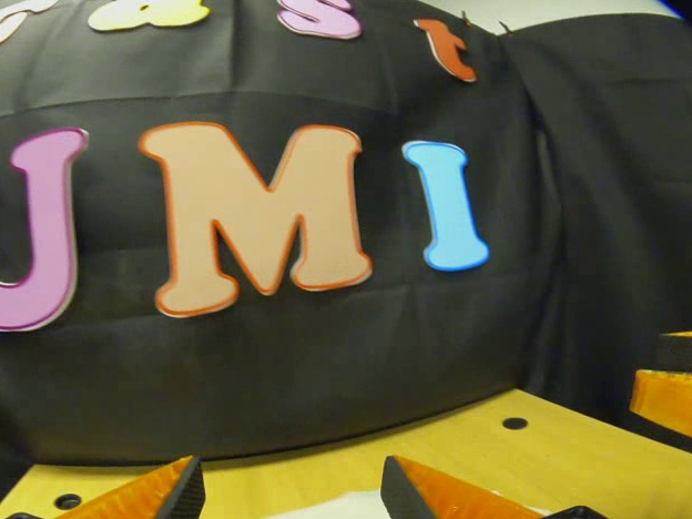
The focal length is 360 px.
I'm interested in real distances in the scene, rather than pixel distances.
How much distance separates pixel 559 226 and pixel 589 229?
0.323 feet

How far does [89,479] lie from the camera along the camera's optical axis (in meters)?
0.386

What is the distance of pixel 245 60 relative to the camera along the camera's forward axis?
0.556 metres

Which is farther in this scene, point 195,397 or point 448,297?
point 448,297

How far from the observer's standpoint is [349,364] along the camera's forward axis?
22.72 inches

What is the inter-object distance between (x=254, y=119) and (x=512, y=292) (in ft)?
2.255

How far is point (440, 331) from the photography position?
67.4 cm

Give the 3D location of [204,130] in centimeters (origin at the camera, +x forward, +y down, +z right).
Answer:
(48.9, -23.6, -20.8)

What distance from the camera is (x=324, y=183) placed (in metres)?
0.572

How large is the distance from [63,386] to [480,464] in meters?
0.671

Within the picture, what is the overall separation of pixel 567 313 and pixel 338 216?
2.511 ft

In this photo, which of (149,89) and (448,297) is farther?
(448,297)

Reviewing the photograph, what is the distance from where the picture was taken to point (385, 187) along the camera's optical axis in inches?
25.75

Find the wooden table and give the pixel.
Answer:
[583, 462]

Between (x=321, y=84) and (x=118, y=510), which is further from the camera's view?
(x=321, y=84)

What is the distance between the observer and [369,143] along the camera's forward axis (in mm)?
649

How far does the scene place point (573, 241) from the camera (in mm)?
910

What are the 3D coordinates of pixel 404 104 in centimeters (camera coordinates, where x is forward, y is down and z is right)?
(71.7, -39.2, 13.9)
